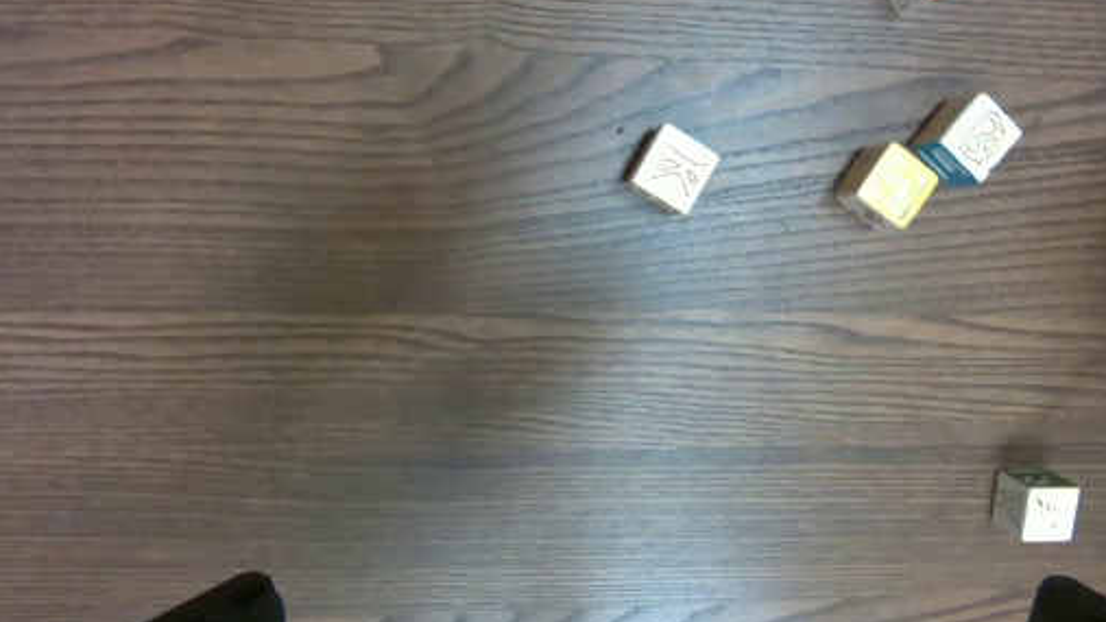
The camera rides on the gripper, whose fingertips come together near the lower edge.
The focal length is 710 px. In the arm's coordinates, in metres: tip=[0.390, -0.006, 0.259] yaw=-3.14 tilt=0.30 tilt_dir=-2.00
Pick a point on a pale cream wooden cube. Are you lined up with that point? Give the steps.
Pale cream wooden cube: pixel (672, 173)
Spot straight below the gripper: (574, 333)
Gap right in the picture ≈ 0.043 m
Gap up in the picture ≈ 0.076 m
Picture right, in the arm's axes = (cos(yaw), sin(yaw)) = (cos(-3.14), sin(-3.14)) = (-1.000, -0.002)
Picture up, in the arm's axes = (-sin(yaw), cos(yaw)) = (0.002, -1.000)
Move = gap right × picture right + gap up × picture up = 0.043 × (-1.000, -0.002) + 0.076 × (0.002, -1.000) = (-0.043, -0.076) m
Goal = tip + move = (0.390, -0.006) + (-0.043, -0.076) = (0.347, -0.082) m
Distance to move = √((-0.043)² + (-0.076)²) = 0.087 m
Lined up (within 0.02 m)? 0.087 ≥ 0.02, so no
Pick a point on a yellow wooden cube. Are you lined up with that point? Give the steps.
Yellow wooden cube: pixel (886, 188)
Spot straight below the gripper: (574, 333)
Gap right in the picture ≈ 0.143 m
Gap up in the picture ≈ 0.072 m
Picture right, in the arm's axes = (cos(yaw), sin(yaw)) = (cos(-3.14), sin(-3.14)) = (-1.000, -0.002)
Picture up, in the arm's axes = (-sin(yaw), cos(yaw)) = (0.002, -1.000)
Move = gap right × picture right + gap up × picture up = 0.143 × (-1.000, -0.002) + 0.072 × (0.002, -1.000) = (-0.143, -0.072) m
Goal = tip + move = (0.390, -0.006) + (-0.143, -0.072) = (0.247, -0.078) m
Distance to move = √((-0.143)² + (-0.072)²) = 0.160 m
Lined up (within 0.02 m)? 0.160 ≥ 0.02, so no
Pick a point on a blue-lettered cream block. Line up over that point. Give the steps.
Blue-lettered cream block: pixel (969, 136)
Spot straight below the gripper: (574, 333)
Gap right in the picture ≈ 0.181 m
Gap up in the picture ≈ 0.096 m
Picture right, in the arm's axes = (cos(yaw), sin(yaw)) = (cos(-3.14), sin(-3.14)) = (-1.000, -0.002)
Picture up, in the arm's axes = (-sin(yaw), cos(yaw)) = (0.002, -1.000)
Move = gap right × picture right + gap up × picture up = 0.181 × (-1.000, -0.002) + 0.096 × (0.002, -1.000) = (-0.181, -0.096) m
Goal = tip + move = (0.390, -0.006) + (-0.181, -0.096) = (0.209, -0.102) m
Distance to move = √((-0.181)² + (-0.096)²) = 0.205 m
Already lined up (within 0.02 m)? 0.205 ≥ 0.02, so no
